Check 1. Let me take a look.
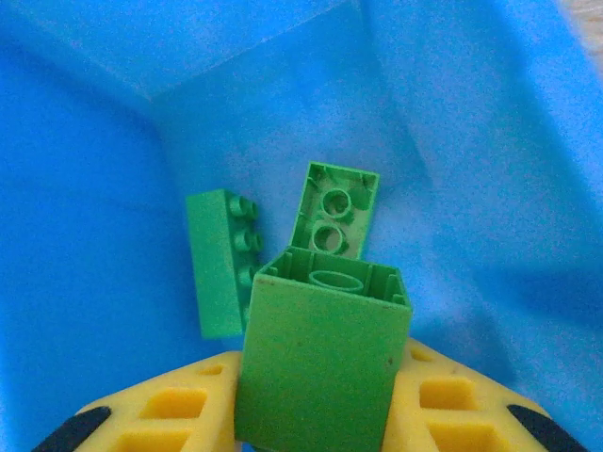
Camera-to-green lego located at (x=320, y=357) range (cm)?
About 7.1 cm.

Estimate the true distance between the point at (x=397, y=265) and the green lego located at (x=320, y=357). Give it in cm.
It's about 11.0 cm.

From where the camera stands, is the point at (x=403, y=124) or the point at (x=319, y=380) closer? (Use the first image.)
The closer one is the point at (x=319, y=380).

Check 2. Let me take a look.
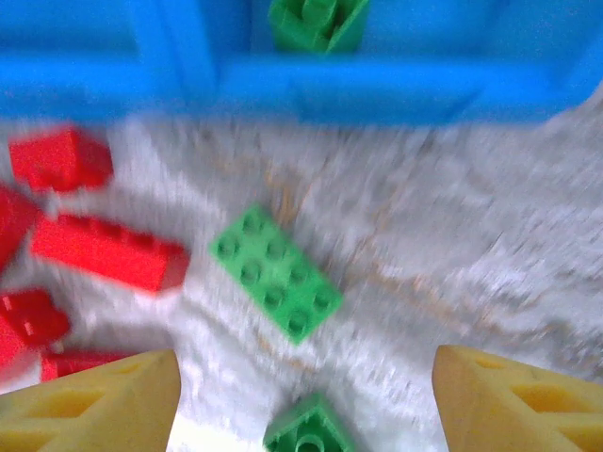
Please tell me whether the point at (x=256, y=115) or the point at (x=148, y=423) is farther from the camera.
The point at (x=256, y=115) is more distant.

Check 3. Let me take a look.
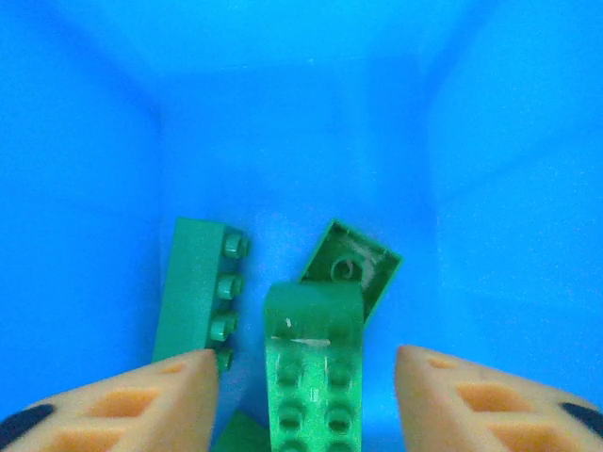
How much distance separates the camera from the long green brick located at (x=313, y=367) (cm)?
It's about 10.1 cm away.

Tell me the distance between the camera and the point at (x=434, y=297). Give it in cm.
Close to 16.1 cm.

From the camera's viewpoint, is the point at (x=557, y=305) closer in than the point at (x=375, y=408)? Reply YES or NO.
YES

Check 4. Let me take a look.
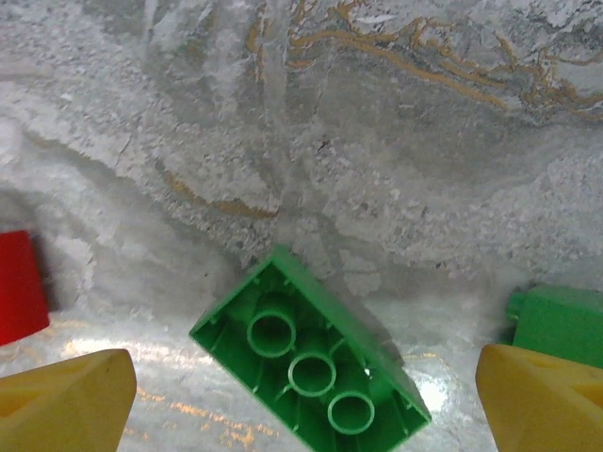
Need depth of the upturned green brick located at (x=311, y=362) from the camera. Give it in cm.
Estimated at 10.5 cm.

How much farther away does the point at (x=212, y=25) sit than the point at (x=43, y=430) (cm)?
About 4.3 cm further away.

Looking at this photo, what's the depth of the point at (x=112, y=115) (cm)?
Depth: 11.1 cm.

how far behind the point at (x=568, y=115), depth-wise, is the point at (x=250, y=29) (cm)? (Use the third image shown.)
7.5 cm more distance.

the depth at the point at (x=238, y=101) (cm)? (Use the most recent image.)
10.9 cm.

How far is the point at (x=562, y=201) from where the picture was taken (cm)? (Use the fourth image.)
Somewhere near 11.3 cm.

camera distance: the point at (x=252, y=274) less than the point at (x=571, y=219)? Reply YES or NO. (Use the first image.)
NO

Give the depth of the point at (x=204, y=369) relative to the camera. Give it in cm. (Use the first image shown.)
Estimated at 7.8 cm.

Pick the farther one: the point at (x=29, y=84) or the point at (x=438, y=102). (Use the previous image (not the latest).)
That would be the point at (x=438, y=102).

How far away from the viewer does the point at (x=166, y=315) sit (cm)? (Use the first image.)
The point at (x=166, y=315) sits about 15.3 cm away.

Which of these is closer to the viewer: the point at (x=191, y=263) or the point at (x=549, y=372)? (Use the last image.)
That would be the point at (x=549, y=372).

